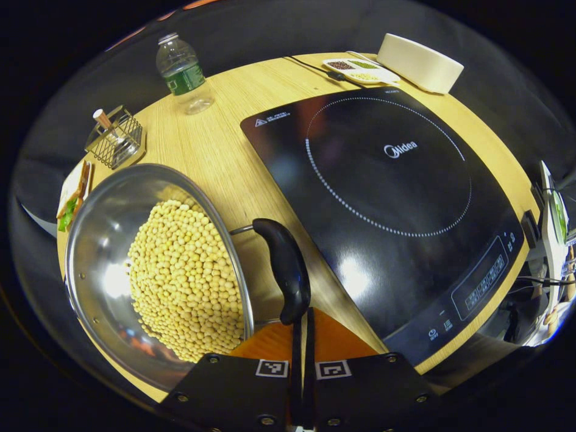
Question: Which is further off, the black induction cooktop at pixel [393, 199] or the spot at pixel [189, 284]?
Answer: the spot at pixel [189, 284]

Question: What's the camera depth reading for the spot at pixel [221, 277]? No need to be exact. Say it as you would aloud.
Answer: sixteen centimetres

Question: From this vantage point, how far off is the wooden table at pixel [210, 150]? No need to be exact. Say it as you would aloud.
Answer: twenty-three centimetres

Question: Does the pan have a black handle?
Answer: Yes, it does.

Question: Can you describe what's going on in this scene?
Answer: A gripper is at the handle of a metal pan full of pale yellow beans on a light wooden table. A black cooktop sits beside the pan, and a plastic bottle, a small wire holder, a divided dish and a white container are arranged around the table. The view is curved and dark at the edges, as if taken through a fisheye lens.

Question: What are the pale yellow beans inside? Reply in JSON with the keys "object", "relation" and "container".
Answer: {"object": "pale yellow beans", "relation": "in", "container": "metal pan"}

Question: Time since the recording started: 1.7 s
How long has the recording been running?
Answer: The recording has been running for 1.7 s.

